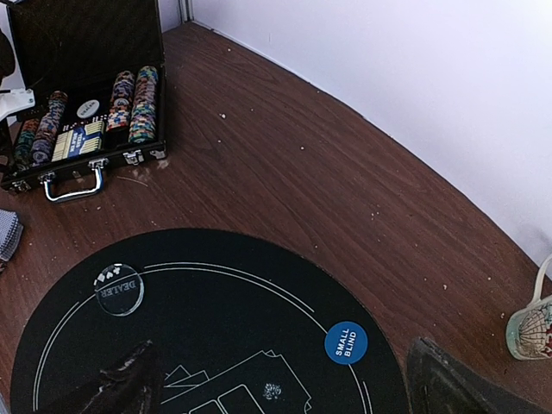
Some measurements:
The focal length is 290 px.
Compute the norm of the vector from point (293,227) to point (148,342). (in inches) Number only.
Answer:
8.6
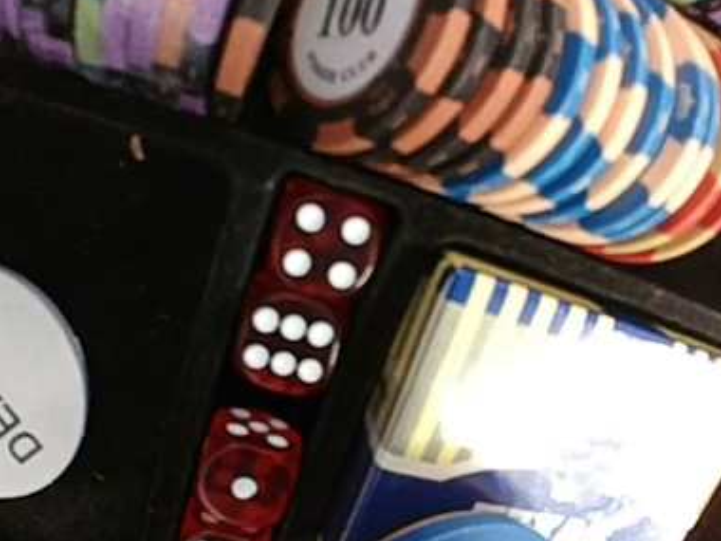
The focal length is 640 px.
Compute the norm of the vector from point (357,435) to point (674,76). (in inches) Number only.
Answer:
2.8
